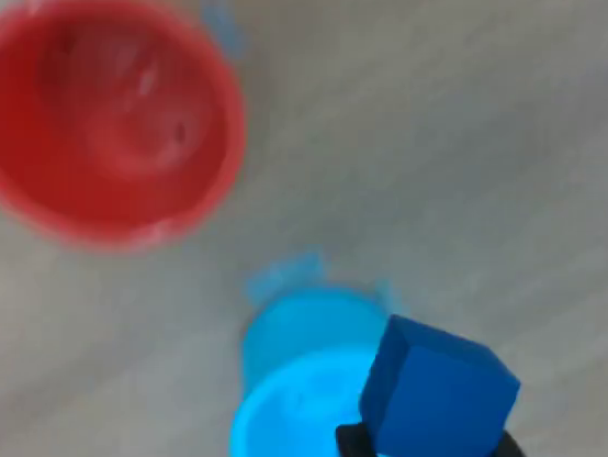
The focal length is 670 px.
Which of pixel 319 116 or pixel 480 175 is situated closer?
pixel 319 116

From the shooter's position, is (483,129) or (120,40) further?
(483,129)

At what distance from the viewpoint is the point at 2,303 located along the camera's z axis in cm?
33.3

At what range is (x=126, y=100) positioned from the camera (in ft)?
0.953

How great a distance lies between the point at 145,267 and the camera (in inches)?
13.15

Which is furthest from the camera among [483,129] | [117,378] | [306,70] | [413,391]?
[117,378]

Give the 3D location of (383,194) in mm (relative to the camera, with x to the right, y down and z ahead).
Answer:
(39, -17, 333)

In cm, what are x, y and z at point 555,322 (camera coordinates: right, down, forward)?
(14.1, 5.3, 38.2)

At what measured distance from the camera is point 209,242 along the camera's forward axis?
13.07 inches

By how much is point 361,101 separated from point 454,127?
0.157 feet

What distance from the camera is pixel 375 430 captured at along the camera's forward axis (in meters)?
0.148

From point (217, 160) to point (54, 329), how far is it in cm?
15.2

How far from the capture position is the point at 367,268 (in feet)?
1.151

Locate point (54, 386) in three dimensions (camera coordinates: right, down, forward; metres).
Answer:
(-0.134, 0.085, 0.359)

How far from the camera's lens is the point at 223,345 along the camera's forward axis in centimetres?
36.1

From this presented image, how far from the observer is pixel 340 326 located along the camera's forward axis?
1.013 feet

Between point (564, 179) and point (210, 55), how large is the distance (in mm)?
204

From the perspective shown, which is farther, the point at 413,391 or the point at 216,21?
the point at 216,21

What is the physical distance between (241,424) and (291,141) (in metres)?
0.130

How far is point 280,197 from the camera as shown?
32.6cm

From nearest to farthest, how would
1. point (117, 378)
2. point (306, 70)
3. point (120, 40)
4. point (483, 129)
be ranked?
point (120, 40), point (306, 70), point (483, 129), point (117, 378)

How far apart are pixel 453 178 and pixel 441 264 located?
0.159ft

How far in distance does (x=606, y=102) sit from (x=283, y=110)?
6.06 inches
